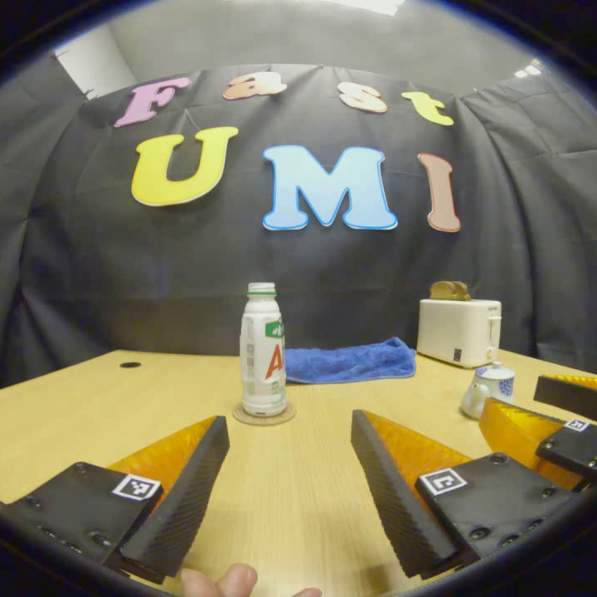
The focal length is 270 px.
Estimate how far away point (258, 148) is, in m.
0.668
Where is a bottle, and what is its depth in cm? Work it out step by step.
Pixel: (264, 371)
Edge pixels: (240, 350), (284, 348)
Size in pixels = √((284 - 240)² + (350 - 348)²) = 44 px
True size ≈ 5.9 cm
Distance = focal length · true size / size in pixels = 270 · 5.9 / 44 = 36.2 cm
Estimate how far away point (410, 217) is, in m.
0.708
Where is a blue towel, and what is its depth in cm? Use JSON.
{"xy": [377, 361], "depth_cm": 56.3}
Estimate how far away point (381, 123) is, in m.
0.670
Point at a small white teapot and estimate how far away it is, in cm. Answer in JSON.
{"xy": [492, 382], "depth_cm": 26.1}
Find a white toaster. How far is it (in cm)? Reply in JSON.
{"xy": [458, 334], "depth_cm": 54.3}
